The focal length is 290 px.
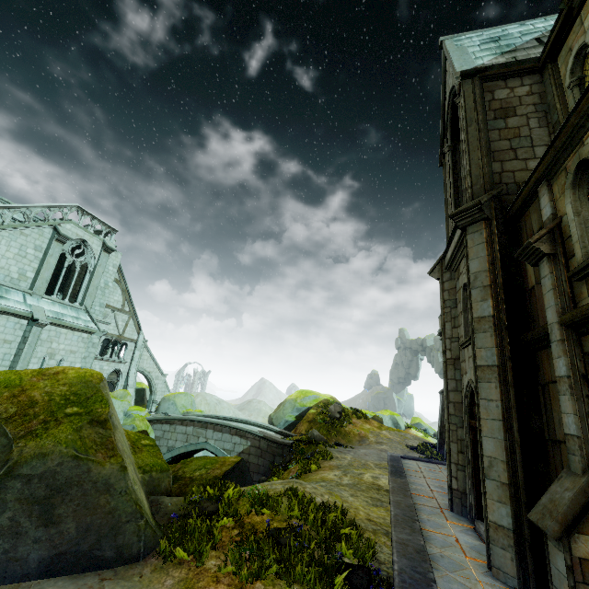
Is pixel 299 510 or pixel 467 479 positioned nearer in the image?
pixel 299 510

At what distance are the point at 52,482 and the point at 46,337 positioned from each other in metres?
15.8

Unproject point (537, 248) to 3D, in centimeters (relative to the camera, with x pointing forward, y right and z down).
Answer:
(614, 506, -95)

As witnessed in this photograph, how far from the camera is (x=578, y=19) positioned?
802 centimetres

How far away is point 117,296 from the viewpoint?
27047 mm

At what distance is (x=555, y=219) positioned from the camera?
616 centimetres

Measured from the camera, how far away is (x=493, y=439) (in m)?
6.57

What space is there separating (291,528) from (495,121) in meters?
12.9

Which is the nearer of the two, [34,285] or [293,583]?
[293,583]

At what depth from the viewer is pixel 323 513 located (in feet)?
23.9

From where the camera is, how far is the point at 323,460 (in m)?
15.6

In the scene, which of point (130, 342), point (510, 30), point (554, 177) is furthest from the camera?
point (130, 342)

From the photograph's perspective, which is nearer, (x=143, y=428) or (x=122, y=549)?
(x=122, y=549)

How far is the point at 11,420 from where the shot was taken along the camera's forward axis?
6.32m

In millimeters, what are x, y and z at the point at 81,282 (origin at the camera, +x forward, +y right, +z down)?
(21172, -15317, -827)

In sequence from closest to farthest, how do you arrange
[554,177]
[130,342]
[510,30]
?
[554,177]
[510,30]
[130,342]

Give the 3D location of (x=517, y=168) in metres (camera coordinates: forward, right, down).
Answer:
(8.78, 6.65, -3.75)

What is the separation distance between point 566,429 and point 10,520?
994cm

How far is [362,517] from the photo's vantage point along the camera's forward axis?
8.21 m

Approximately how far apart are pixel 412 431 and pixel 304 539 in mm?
30642

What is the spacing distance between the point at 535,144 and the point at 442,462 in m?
16.6

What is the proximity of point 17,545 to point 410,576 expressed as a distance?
22.5 ft

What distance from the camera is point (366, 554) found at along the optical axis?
6059mm
